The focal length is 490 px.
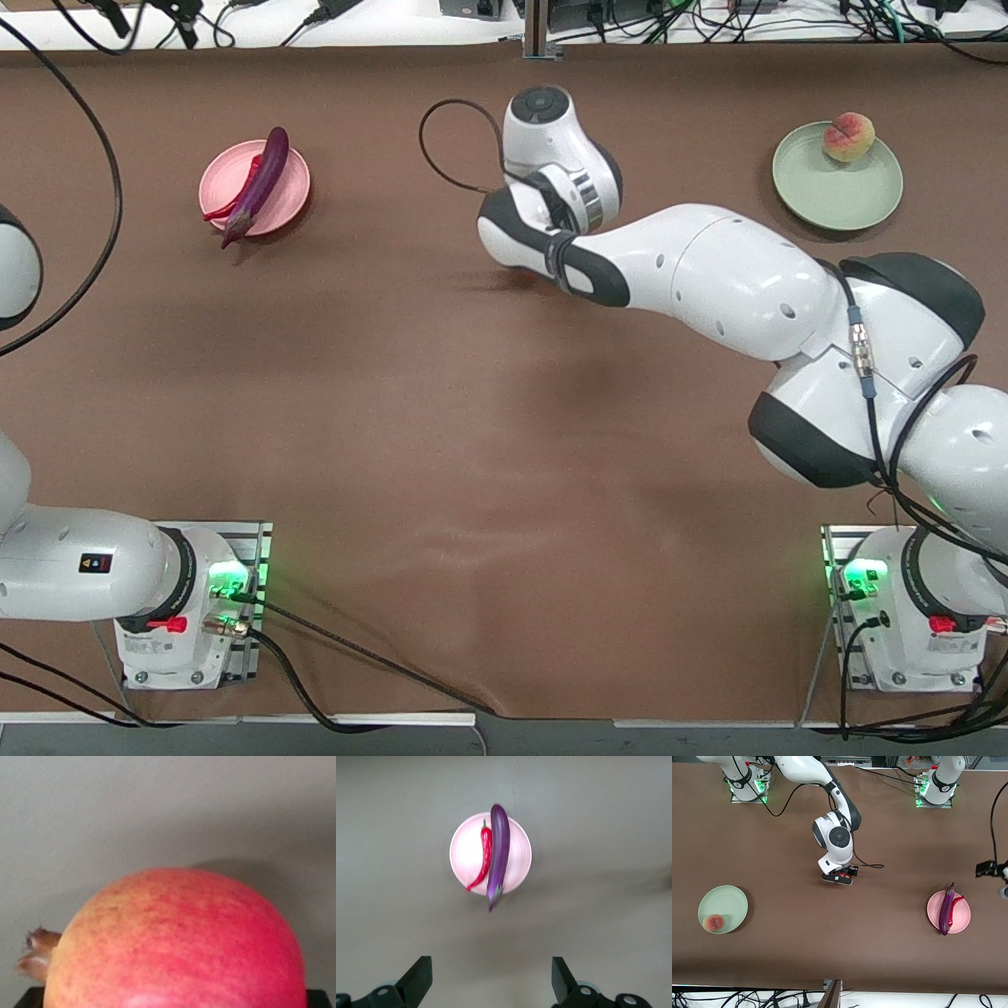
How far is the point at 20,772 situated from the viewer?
197 mm

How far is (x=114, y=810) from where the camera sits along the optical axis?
0.196 metres

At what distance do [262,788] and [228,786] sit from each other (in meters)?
0.013

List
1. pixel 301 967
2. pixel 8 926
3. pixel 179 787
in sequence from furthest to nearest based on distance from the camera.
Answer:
pixel 8 926
pixel 179 787
pixel 301 967

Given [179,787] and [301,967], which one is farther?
[179,787]

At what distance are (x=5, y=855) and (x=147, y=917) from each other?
0.096 metres

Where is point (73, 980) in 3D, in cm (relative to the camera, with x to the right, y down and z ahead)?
(-2.4, 2.5, 13.3)

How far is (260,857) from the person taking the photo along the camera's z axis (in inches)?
7.64

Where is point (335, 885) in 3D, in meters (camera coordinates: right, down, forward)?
(0.067, 0.001, 0.193)

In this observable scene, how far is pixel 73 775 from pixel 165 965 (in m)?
0.100

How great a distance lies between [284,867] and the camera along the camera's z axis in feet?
0.636

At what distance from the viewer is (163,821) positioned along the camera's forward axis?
0.195 m

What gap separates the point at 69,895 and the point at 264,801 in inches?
3.43

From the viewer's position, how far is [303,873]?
0.194 m

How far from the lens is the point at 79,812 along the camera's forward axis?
7.79 inches

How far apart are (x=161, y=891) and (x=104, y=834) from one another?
0.068 meters

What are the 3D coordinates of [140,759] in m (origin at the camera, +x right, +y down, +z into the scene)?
(-0.011, -0.048, 0.190)

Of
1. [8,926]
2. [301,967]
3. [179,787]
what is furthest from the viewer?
[8,926]

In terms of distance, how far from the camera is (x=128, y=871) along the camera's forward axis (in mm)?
201

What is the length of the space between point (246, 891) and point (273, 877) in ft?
0.169

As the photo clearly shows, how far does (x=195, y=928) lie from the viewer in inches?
5.11

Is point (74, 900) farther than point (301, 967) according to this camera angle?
Yes
